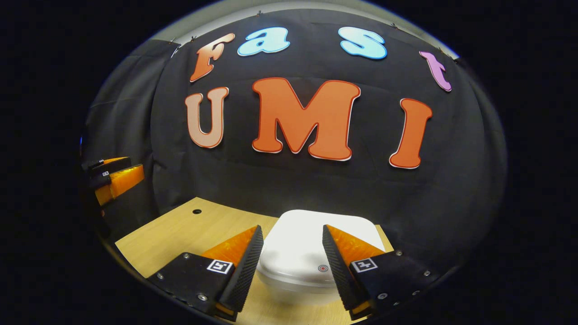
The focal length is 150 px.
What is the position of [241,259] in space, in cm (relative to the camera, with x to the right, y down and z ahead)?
(-3.6, 7.7, 8.0)

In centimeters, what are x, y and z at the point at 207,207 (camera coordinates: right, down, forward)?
(-44.3, 25.3, 65.9)

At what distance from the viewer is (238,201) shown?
0.648 meters

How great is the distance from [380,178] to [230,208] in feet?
2.349

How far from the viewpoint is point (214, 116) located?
0.481 meters

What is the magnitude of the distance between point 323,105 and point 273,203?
0.470 metres

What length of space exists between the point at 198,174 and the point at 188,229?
0.326 metres

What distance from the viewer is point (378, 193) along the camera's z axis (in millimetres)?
484

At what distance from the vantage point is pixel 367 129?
15.60 inches

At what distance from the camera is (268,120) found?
44.0 cm

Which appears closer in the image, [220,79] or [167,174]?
[220,79]

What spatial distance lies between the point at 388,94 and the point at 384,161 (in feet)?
0.861

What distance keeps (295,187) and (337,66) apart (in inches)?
19.71

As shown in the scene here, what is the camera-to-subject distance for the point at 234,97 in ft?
1.423

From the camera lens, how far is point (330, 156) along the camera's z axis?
1.477 feet

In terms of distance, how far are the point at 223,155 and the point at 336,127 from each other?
1.461ft

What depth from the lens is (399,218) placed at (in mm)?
507

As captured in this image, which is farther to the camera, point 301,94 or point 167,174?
point 167,174

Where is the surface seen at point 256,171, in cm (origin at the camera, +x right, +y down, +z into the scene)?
(-13.0, 2.1, 54.2)

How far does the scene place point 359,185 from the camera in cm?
48.2

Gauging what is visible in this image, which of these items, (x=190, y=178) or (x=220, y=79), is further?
(x=190, y=178)
